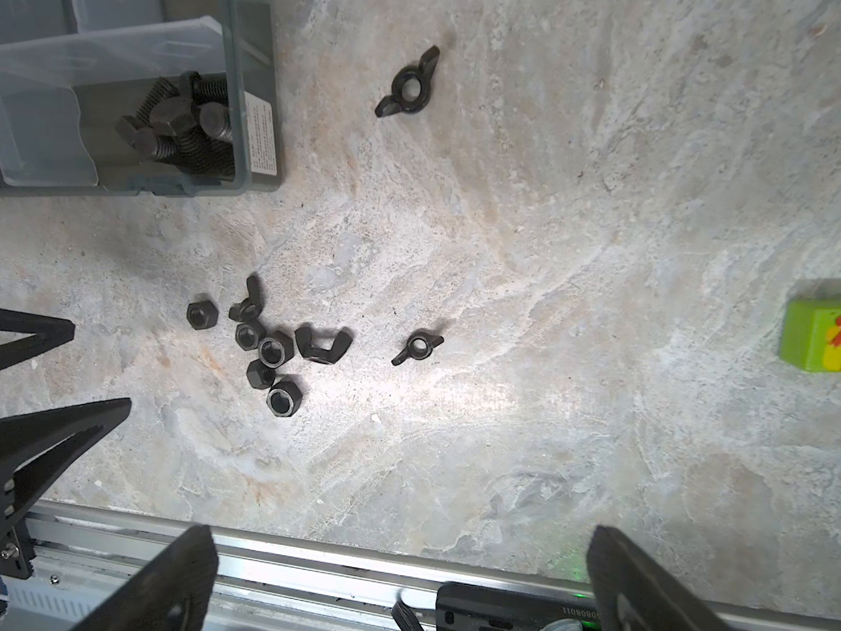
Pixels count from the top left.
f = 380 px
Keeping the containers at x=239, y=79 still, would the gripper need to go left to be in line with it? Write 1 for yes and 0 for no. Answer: 1
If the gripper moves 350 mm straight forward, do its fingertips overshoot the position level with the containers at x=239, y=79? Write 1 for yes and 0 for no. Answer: 1
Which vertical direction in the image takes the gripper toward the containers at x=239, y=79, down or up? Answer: Up.
